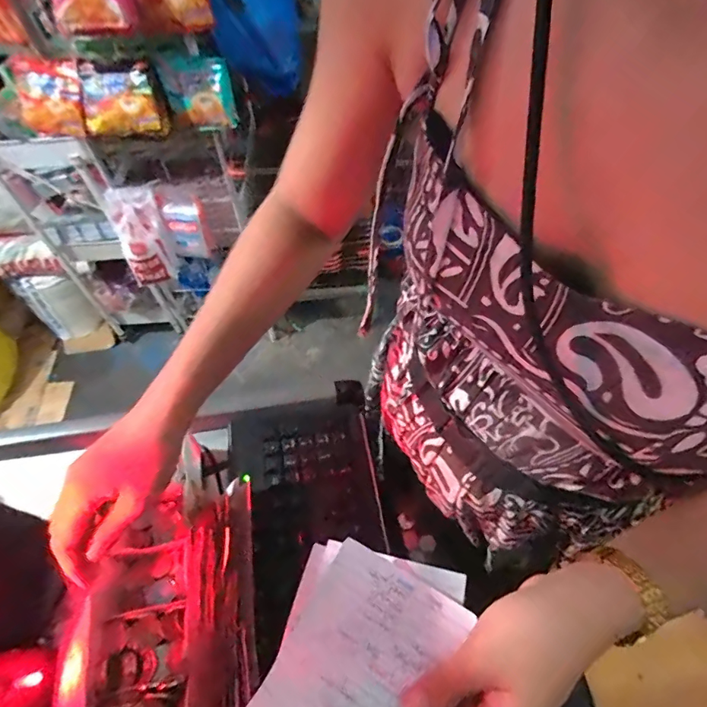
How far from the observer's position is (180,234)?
124.5cm

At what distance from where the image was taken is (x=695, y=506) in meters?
0.292

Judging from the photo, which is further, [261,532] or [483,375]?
[261,532]

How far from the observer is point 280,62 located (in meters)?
0.946

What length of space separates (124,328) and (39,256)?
36.9 cm

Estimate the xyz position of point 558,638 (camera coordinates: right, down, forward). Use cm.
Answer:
(11.6, 16.1, 24.9)

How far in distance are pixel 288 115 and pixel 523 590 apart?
1.493 m

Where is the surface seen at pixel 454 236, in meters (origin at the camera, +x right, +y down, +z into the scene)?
(0.058, -0.067, 0.253)

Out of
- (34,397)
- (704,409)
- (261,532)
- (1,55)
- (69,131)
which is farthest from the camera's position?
(34,397)

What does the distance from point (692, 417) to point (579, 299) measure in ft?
0.259

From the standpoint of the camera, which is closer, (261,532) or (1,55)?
(261,532)

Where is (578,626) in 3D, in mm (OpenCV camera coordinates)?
(128, 156, 252)

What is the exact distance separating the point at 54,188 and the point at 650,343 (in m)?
1.775

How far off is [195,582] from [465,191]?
1.270 feet

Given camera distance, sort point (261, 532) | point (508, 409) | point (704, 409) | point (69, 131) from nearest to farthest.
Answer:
point (704, 409) < point (508, 409) < point (261, 532) < point (69, 131)

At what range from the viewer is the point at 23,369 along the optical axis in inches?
67.69

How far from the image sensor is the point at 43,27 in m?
1.033

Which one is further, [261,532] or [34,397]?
[34,397]

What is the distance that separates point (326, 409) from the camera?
0.535 meters

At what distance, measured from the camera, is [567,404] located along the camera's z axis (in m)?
0.255

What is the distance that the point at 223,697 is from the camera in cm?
34.9

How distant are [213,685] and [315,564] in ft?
0.472

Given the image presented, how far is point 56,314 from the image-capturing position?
1748 mm
